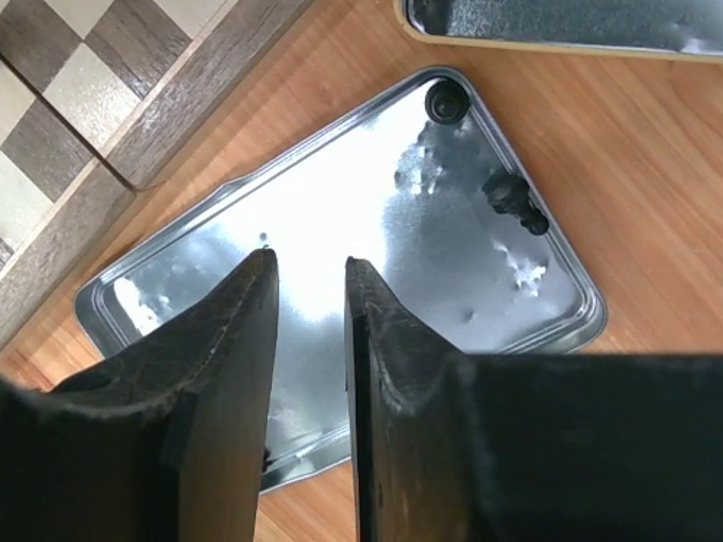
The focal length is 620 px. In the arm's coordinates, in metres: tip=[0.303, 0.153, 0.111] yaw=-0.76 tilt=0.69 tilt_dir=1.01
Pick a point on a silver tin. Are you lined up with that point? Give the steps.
Silver tin: pixel (349, 195)
Spot straight below the gripper: (360, 188)
Offset right in the image: about -0.004 m
Offset up in the image: about -0.003 m
Image right, in the arm's axes = (cos(yaw), sin(yaw)) = (cos(-0.76), sin(-0.76)) = (0.725, -0.689)
Image up, in the arm's axes = (-sin(yaw), cos(yaw)) = (0.689, 0.725)
Move = offset right * image right + offset up * image up = -0.004 * (0.725, -0.689) + (-0.003) * (0.689, 0.725) = (-0.005, 0.001) m
Goal = tip + move = (0.303, 0.153) + (-0.005, 0.001) = (0.298, 0.154) m
Length of the move = sqrt((-0.005)^2 + 0.001^2) = 0.005 m
Lined up (within 0.02 m)? 0.005 < 0.02, so yes
